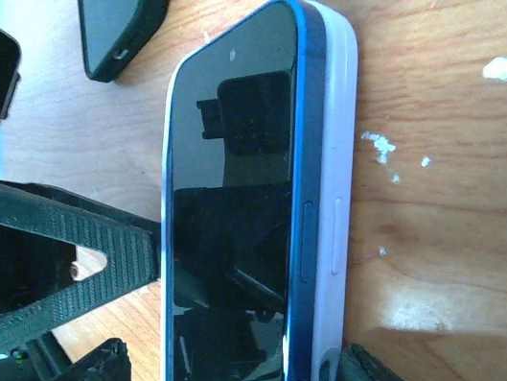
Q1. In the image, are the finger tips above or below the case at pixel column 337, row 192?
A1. below

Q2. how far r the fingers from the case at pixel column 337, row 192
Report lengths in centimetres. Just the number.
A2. 4.8

